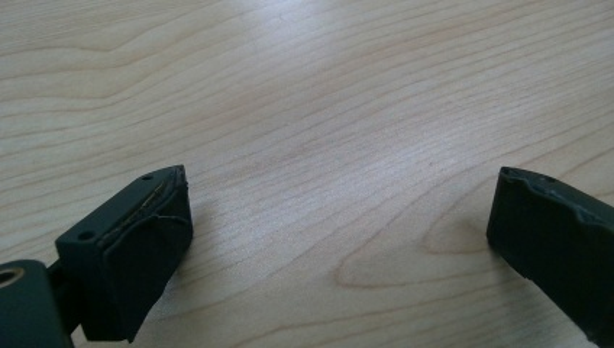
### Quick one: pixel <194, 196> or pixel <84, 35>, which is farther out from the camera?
pixel <84, 35>

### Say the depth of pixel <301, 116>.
115 mm

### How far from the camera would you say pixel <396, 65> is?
124 mm

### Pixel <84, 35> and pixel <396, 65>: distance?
132 mm

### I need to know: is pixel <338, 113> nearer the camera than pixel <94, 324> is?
no

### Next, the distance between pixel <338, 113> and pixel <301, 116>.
13 mm

